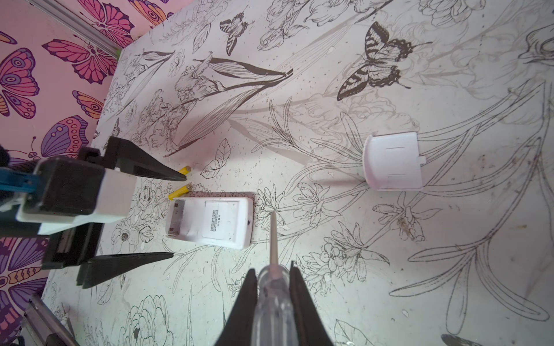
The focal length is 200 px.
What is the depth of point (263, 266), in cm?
21.3
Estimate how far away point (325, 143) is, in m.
0.213
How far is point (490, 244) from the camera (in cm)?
13.5
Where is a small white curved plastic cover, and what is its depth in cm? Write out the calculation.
Position in the image: (393, 162)
Edges: (393, 133), (393, 190)
Apparent span = 190 - 133 = 57 px
Actual span: about 4.9 cm
Depth = focal length * actual span / apparent span = 200 * 4.9 / 57 = 17.2 cm
